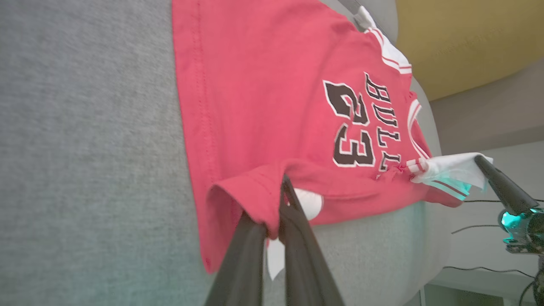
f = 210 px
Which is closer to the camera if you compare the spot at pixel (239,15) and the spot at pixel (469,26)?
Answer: The spot at pixel (239,15)
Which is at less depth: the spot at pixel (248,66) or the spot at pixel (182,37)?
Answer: The spot at pixel (182,37)
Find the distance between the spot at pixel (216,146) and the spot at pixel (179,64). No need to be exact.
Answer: 6 cm
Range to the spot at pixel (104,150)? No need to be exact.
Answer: 10 cm
